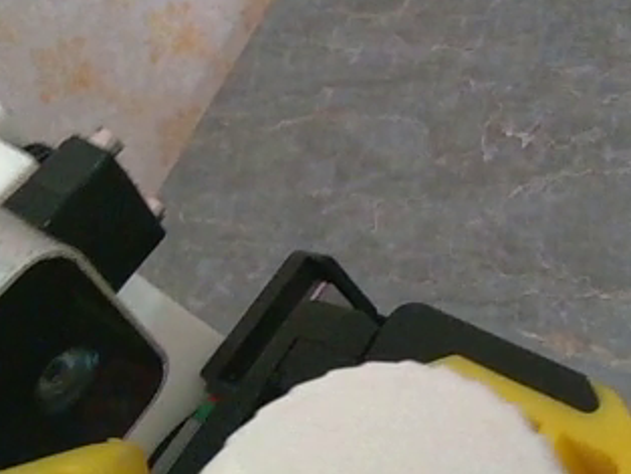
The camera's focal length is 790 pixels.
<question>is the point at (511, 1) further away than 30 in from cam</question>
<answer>No</answer>
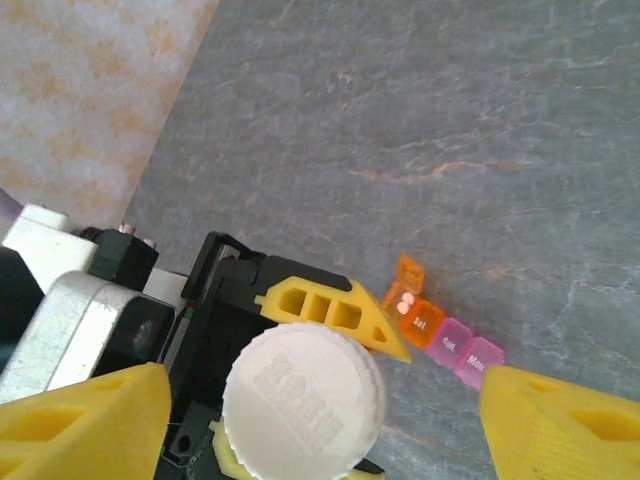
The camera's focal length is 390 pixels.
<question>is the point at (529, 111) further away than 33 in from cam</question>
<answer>No</answer>
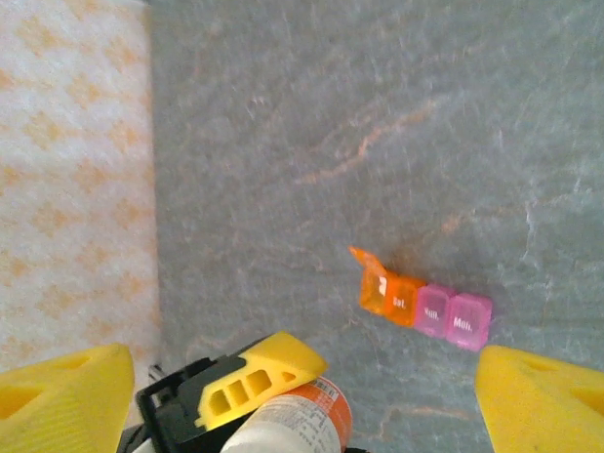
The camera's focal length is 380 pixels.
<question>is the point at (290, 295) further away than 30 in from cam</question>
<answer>No</answer>
